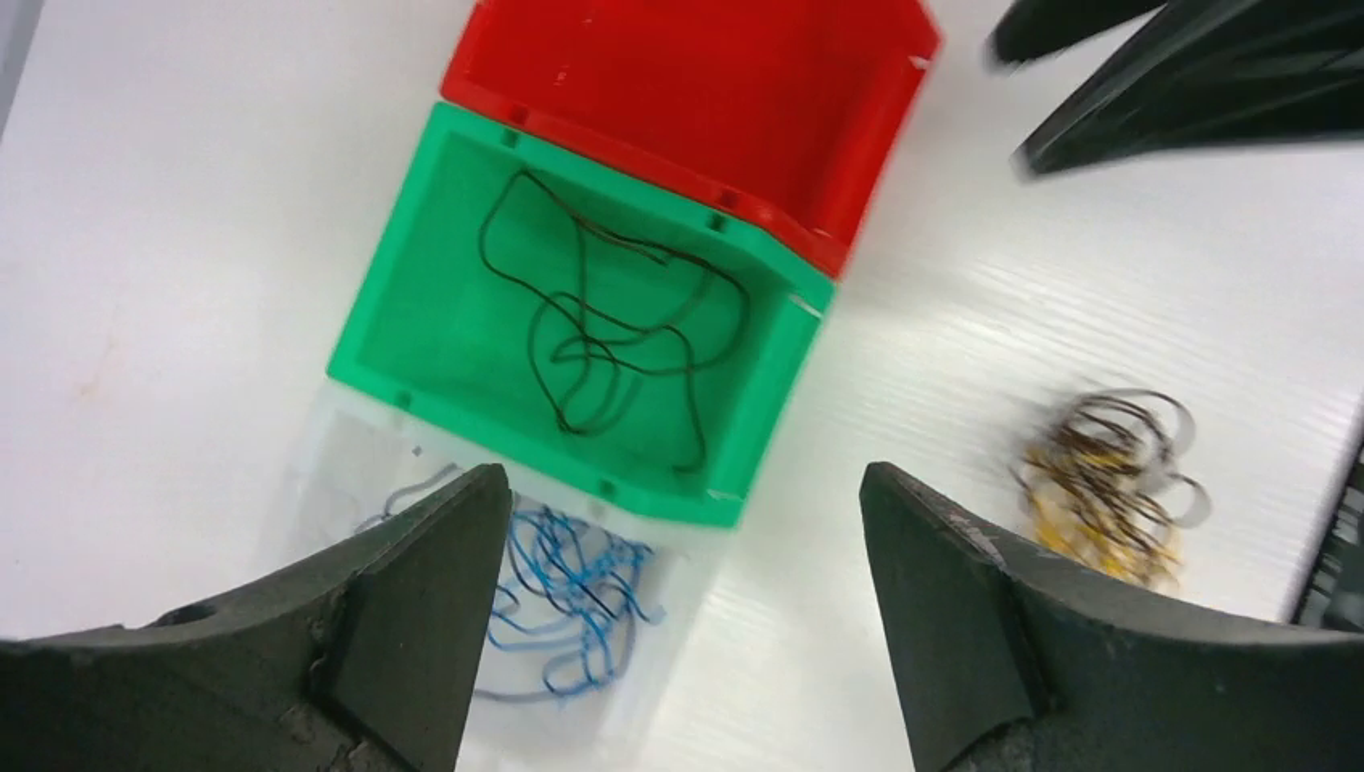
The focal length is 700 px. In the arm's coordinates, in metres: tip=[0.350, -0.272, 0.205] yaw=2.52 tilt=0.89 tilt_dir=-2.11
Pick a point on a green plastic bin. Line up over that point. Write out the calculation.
Green plastic bin: at (422, 330)
Going straight down, the gripper lands at: (720, 433)
Gap right in the picture ≈ -0.135 m
Gap up in the picture ≈ 0.046 m
Picture right, in the arm's axes = (cos(yaw), sin(yaw)) = (cos(2.52), sin(2.52)) = (-0.813, 0.582)
Picture up, in the arm's axes = (-sin(yaw), cos(yaw)) = (-0.582, -0.813)
Move = gap right * picture right + gap up * picture up = -0.135 * (-0.813, 0.582) + 0.046 * (-0.582, -0.813) = (0.083, -0.116) m
Goal = tip + move = (0.350, -0.272) + (0.083, -0.116) = (0.433, -0.388) m
Distance to move = sqrt(0.083^2 + (-0.116)^2) = 0.143 m
Lined up before the move (within 0.02 m)? 0.143 >= 0.02, so no
